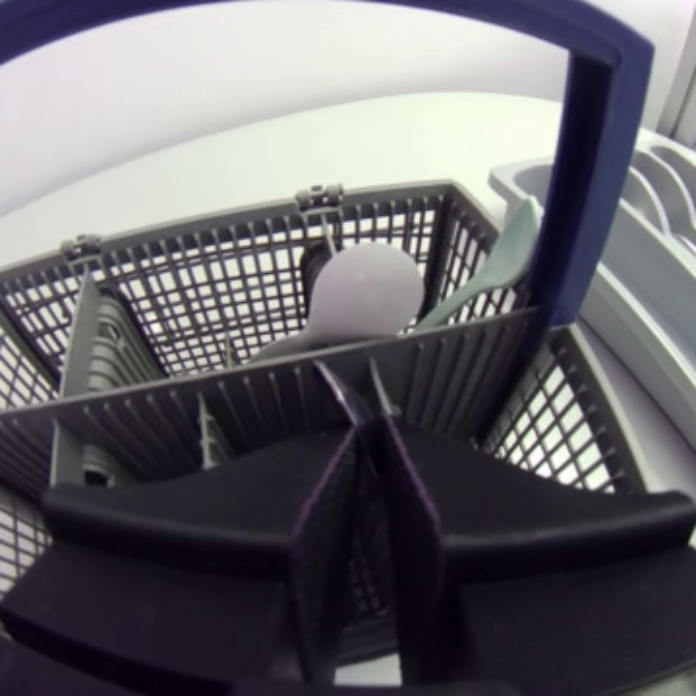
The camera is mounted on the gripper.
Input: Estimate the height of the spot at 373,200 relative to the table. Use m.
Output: Roughly 0.113 metres
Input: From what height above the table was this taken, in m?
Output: Roughly 0.214 metres
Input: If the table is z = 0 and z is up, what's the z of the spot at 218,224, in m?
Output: Roughly 0.114 metres
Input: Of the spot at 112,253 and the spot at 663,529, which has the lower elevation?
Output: The spot at 112,253
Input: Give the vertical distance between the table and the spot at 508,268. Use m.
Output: Roughly 0.124 metres
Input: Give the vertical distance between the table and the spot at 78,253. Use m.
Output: Roughly 0.117 metres
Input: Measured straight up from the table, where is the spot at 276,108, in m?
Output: Roughly 0.000 metres
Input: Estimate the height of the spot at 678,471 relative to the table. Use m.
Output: Roughly 0.000 metres
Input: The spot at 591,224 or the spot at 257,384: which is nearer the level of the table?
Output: The spot at 257,384
